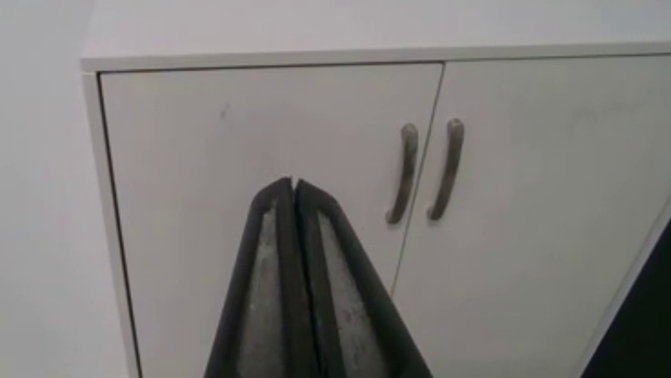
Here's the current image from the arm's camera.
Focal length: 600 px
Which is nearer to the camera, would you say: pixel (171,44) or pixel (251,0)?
pixel (171,44)
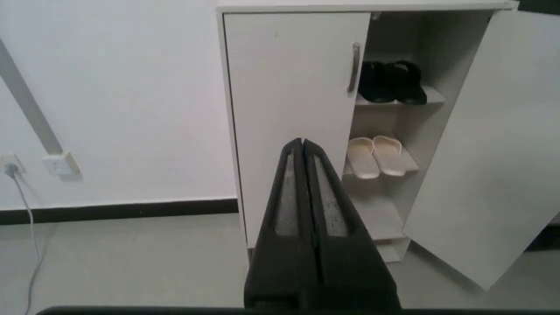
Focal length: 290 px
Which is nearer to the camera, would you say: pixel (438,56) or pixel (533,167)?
pixel (533,167)
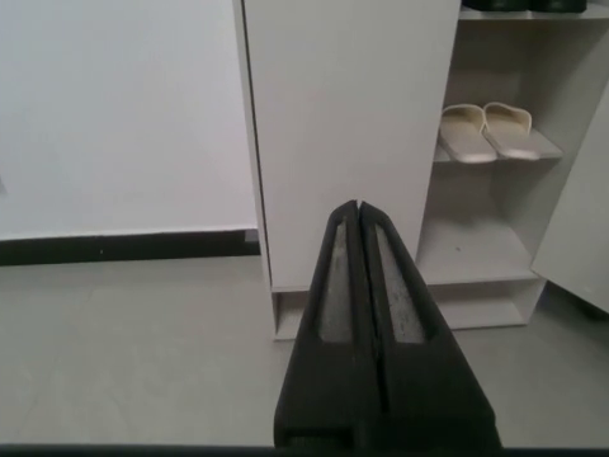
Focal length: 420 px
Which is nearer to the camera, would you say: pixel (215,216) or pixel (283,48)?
pixel (283,48)
